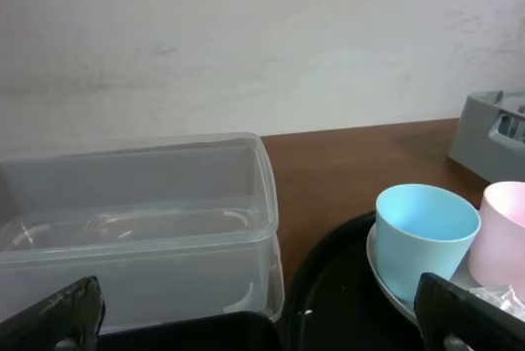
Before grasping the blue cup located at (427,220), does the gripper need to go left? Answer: No.
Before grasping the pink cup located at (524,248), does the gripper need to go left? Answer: No.
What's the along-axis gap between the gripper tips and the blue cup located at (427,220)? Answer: About 7.1 inches.
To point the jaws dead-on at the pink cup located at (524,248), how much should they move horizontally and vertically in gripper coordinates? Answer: 8.0 inches right; 3.3 inches down.
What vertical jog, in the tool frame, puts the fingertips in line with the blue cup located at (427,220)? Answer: 3.7 inches down.
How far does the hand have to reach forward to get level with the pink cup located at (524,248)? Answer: About 5.0 inches.
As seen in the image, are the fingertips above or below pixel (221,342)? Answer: Above.
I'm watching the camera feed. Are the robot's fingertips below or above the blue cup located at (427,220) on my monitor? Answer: Below.
